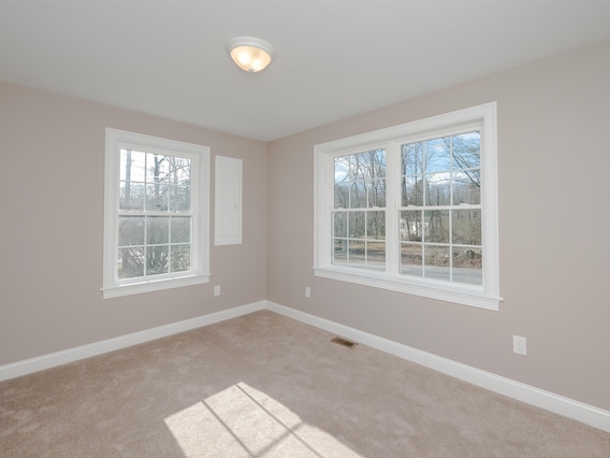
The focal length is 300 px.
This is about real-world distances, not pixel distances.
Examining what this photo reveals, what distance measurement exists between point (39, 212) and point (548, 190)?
4219 mm

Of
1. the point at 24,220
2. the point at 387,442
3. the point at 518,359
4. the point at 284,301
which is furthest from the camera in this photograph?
the point at 284,301

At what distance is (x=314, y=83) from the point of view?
2.57 metres

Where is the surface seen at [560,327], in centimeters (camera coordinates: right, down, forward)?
(182, 70, 203)

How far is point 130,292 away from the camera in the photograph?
3269mm

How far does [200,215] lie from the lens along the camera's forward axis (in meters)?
3.88

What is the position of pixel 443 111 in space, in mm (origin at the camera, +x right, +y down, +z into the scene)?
(1253, -1065, 2623)

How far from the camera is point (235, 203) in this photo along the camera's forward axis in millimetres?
4165

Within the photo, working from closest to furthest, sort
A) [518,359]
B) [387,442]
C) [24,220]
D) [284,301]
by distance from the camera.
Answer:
[387,442], [518,359], [24,220], [284,301]

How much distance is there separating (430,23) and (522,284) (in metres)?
1.96

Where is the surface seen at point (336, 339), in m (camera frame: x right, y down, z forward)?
(0.37, 1.25, 3.35)

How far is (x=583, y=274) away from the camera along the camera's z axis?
1.94m

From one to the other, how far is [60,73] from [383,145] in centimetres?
294

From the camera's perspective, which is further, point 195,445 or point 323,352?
point 323,352

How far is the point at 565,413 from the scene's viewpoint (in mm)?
1975

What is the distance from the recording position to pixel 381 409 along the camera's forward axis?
2102mm

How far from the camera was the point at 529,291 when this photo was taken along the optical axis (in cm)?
216

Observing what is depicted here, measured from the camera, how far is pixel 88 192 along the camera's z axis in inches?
119

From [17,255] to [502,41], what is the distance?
164 inches

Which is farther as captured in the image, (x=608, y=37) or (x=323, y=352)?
(x=323, y=352)

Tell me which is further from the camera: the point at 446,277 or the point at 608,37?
the point at 446,277

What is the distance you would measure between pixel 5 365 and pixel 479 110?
14.8 feet

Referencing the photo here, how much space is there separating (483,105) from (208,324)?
3.81 meters
